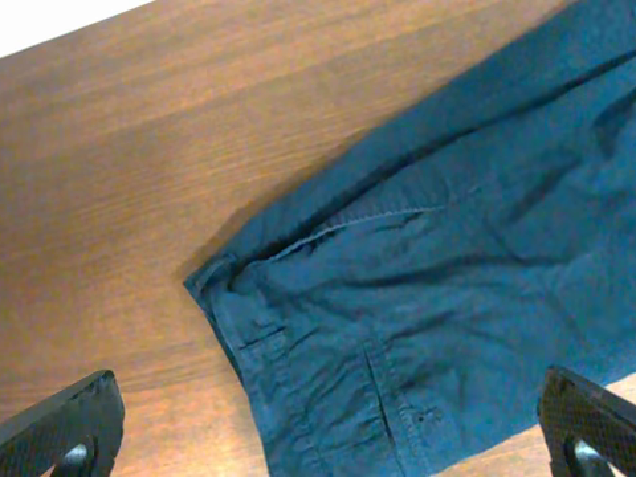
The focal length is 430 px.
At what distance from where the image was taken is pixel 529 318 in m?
0.29

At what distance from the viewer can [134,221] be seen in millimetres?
435

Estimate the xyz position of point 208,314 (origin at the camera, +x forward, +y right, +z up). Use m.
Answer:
(0.361, -0.091, -0.063)

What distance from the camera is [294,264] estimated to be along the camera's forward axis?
35.0 centimetres

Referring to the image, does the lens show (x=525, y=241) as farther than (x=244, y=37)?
No

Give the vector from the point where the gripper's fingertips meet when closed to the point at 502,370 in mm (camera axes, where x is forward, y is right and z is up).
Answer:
(195, 125, -57)

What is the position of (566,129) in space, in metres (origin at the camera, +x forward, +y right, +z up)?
(0.346, 0.205, 0.090)

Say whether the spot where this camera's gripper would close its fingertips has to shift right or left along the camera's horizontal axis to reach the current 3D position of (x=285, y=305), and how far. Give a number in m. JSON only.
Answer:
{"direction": "left", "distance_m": 0.029}

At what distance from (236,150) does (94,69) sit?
20.6 cm

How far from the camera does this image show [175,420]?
0.38m

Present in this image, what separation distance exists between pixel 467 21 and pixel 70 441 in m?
0.45

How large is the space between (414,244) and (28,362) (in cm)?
38.6

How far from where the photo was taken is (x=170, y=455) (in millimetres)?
378

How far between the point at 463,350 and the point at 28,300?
0.42 metres

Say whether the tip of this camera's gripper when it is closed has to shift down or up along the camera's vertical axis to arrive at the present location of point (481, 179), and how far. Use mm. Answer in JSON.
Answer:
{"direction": "up", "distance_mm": 82}

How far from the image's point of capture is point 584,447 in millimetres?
79

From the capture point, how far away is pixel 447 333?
312mm

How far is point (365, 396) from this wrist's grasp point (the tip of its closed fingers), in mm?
243

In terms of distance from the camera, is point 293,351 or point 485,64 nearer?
point 293,351

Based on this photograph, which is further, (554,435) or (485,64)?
(485,64)

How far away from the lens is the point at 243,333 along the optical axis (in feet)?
1.12

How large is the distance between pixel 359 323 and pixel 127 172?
11.28 inches

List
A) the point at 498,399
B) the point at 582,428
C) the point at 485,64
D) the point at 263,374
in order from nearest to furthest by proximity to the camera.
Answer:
the point at 582,428
the point at 498,399
the point at 263,374
the point at 485,64

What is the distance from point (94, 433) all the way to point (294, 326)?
0.873 feet

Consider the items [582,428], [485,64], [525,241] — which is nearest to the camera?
[582,428]

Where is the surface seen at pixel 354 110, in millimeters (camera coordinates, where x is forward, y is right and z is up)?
(413, 35, 123)

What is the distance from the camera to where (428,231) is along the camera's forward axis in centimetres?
34.4
